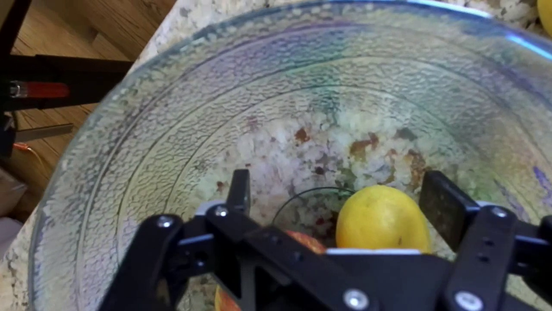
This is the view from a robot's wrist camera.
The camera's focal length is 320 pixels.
The picture puts the surface at column 346, row 195 at a depth of 226 mm.
The picture puts the surface at column 532, row 19 at a depth of 189 mm.
The picture puts the surface at column 98, row 162 at a depth of 153 mm.
The picture puts the surface at column 304, row 174 at a depth of 226 mm.
